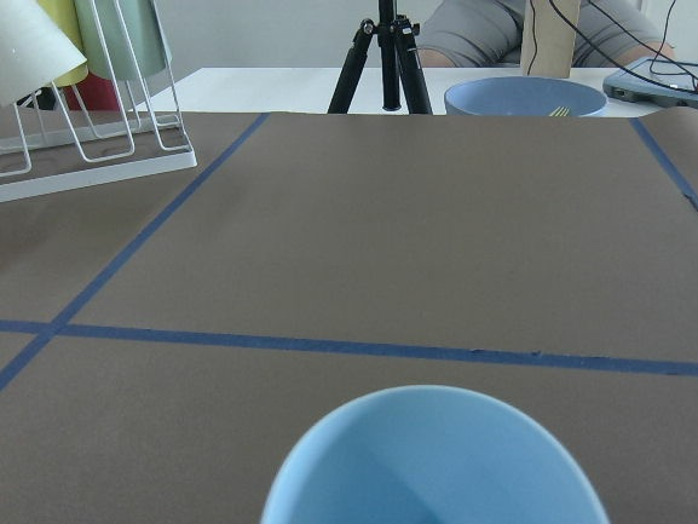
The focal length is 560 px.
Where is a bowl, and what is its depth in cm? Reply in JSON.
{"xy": [501, 96], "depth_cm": 75.9}
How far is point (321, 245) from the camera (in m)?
0.388
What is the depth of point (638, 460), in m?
0.233
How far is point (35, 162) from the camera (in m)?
0.523
